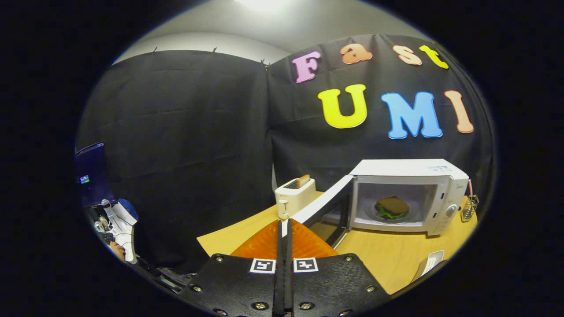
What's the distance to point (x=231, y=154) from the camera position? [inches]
36.3
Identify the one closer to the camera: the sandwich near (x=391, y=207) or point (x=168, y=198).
sandwich near (x=391, y=207)
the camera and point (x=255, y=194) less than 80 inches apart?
yep
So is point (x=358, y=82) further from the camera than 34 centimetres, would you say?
yep
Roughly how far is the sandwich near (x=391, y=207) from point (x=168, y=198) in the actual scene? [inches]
42.8
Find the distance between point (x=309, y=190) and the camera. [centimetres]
62.9
